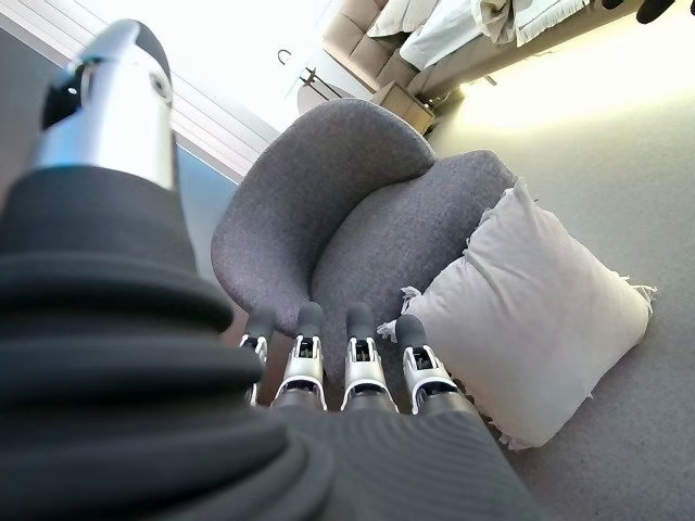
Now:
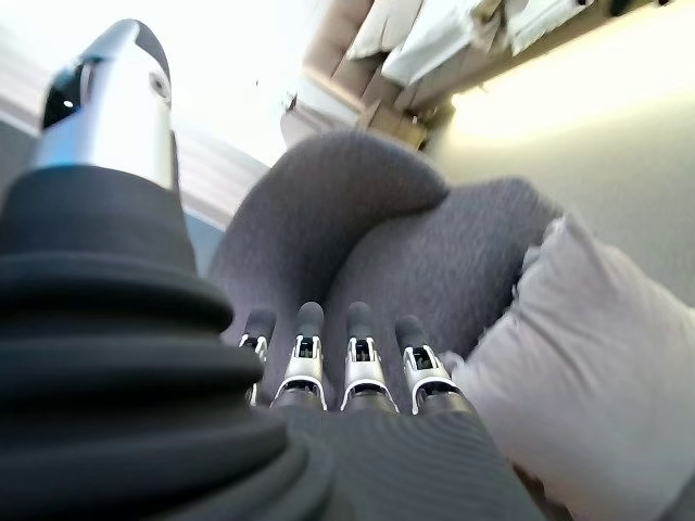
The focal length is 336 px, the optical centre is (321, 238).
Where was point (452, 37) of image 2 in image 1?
[466, 25]
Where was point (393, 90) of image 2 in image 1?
[408, 73]
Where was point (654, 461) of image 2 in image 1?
[552, 370]
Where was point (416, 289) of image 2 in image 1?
[393, 238]
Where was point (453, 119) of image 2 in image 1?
[461, 107]
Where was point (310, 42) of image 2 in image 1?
[332, 18]
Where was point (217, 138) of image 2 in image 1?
[236, 104]
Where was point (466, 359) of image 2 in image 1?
[423, 293]
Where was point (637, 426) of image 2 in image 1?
[541, 340]
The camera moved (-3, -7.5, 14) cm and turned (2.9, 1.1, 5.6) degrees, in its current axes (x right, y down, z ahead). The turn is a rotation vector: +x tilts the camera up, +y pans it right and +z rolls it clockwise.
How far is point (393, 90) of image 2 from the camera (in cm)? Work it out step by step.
Match in image 1: (408, 73)
Lens distortion: small
With the camera's turn undone = (408, 73) rotated by (-2.9, -1.1, -5.6) degrees = (384, 87)
Parallax in x = 384 - 393 = -9 px, too small to triangulate
Depth by eye ≈ 213.8 cm
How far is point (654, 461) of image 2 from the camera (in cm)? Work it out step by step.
Match in image 1: (552, 370)
Lens distortion: small
With the camera's turn undone = (552, 370) rotated by (-2.9, -1.1, -5.6) degrees = (560, 365)
Parallax in y = 365 - 461 = -96 px
Pixels from centre = 365 - 238 = 127 px
Depth = (focal length * move down - pixels from centre * move ahead) / parallax = (336 * (-7.5) - 127 * 14) / (-96) = (-2520 - 1778) / (-96) = -4298 / (-96) = 44.8 cm
